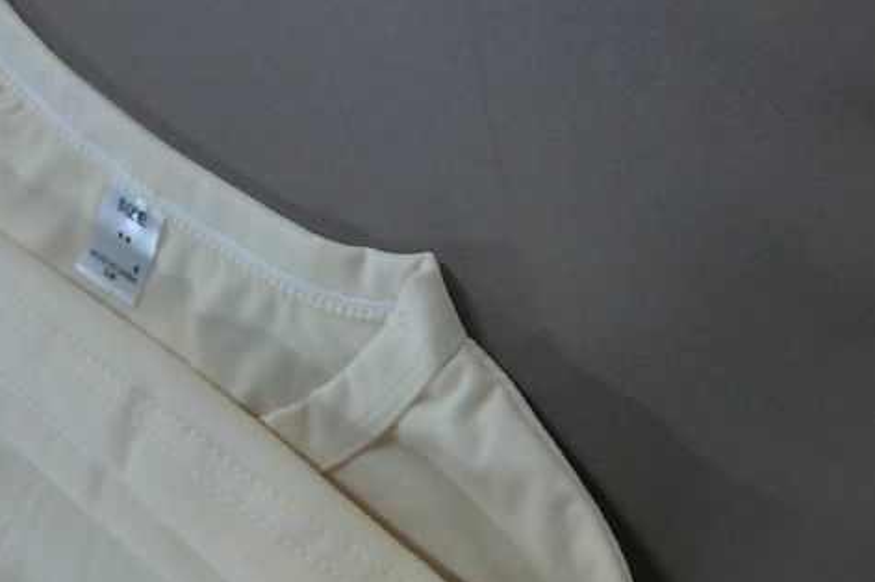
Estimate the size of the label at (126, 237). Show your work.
Real size ≈ 2.8 cm
Endpoints: (105, 288), (142, 199)
Size in pixels = √((142 − 105)² + (288 − 199)²) = 96 px
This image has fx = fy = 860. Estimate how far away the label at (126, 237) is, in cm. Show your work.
Distance = focal length × real size / size in pixels = 860 × 2.8 / 96 = 25.1 cm
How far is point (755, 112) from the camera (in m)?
0.177
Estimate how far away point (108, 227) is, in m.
0.240
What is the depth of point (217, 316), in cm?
22.9
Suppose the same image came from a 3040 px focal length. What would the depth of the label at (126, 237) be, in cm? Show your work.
Distance = focal length × real size / size in pixels = 3040 × 2.8 / 96 = 88.7 cm
